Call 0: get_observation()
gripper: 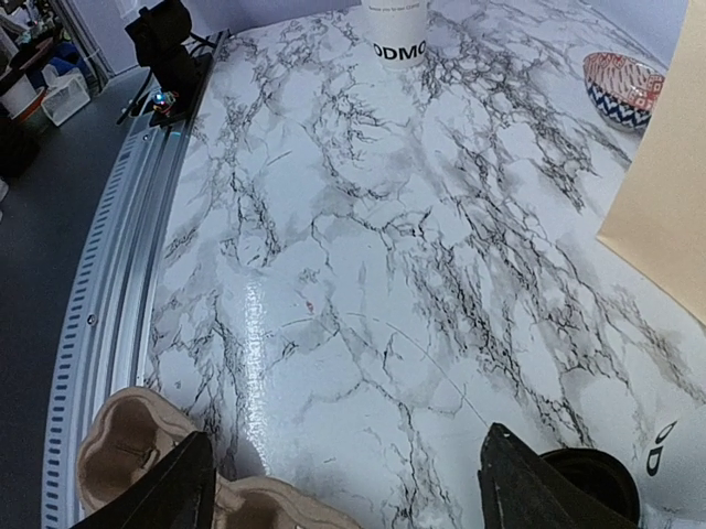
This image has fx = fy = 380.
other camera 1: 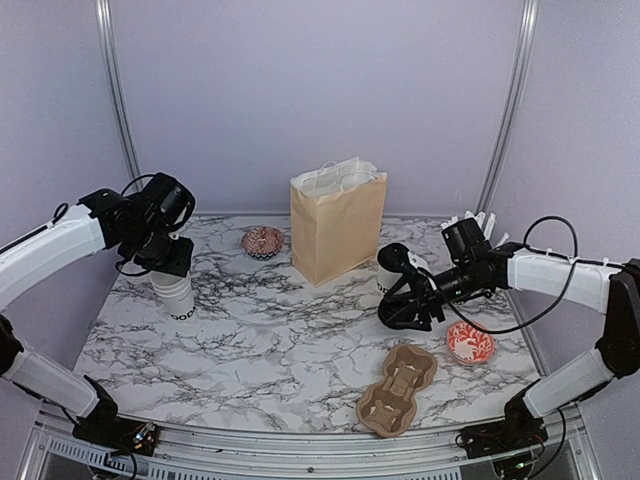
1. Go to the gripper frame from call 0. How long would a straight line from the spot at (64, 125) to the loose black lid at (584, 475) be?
36 inches.
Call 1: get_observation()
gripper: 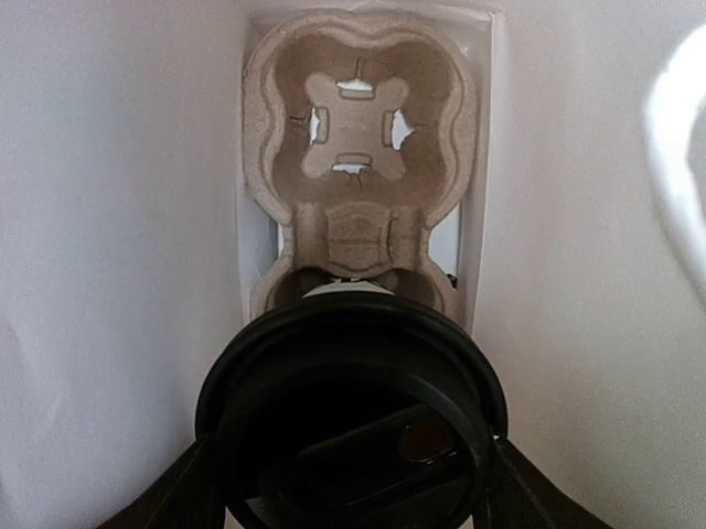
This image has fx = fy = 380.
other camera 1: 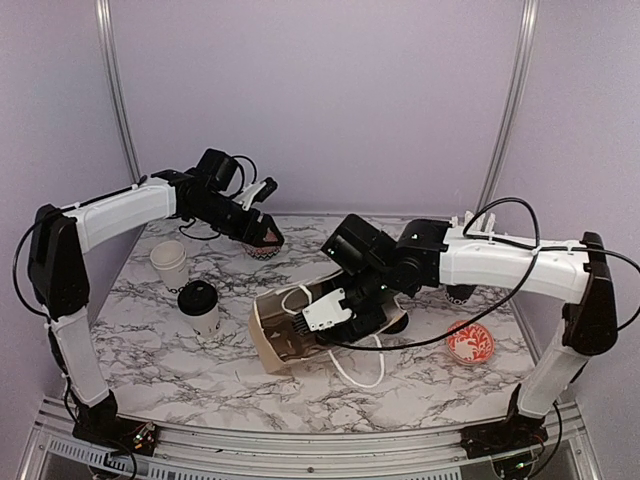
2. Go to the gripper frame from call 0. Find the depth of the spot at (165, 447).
9 inches.
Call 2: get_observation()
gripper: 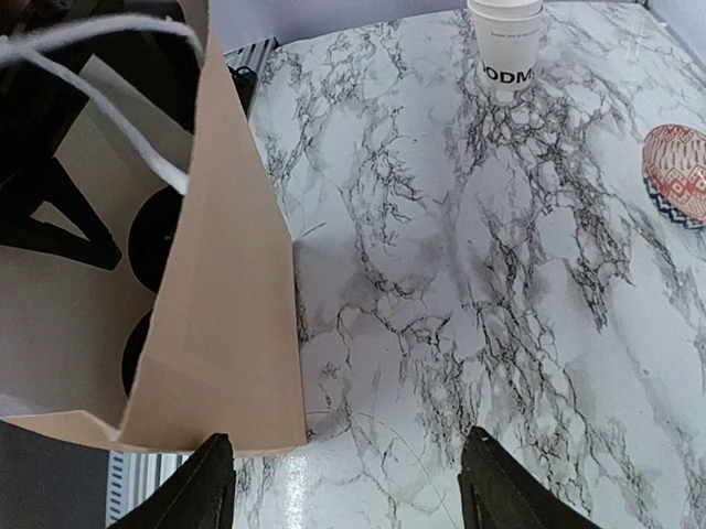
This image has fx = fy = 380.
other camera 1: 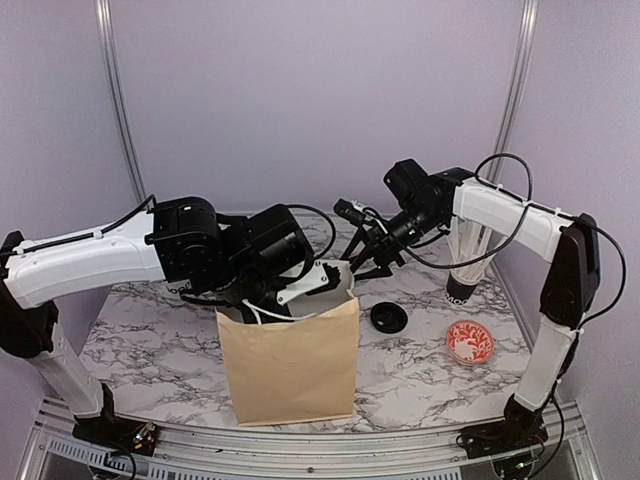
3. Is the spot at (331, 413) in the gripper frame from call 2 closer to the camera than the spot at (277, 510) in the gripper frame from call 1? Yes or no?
No.
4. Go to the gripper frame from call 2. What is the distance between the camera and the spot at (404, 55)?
20 inches.
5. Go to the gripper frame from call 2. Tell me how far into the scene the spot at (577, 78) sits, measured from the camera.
15 inches.
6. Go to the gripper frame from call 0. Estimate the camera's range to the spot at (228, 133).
17 inches.
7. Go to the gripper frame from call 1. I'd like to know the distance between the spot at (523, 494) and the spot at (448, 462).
1 inch.
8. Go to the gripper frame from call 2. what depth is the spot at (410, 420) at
11 inches.
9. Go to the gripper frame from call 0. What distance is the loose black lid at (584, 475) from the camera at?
6 inches.
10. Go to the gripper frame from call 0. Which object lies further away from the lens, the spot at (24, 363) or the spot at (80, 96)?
The spot at (80, 96).
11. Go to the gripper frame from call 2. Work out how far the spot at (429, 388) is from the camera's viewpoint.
12 inches.
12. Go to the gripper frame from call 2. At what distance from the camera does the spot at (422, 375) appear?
12 inches.
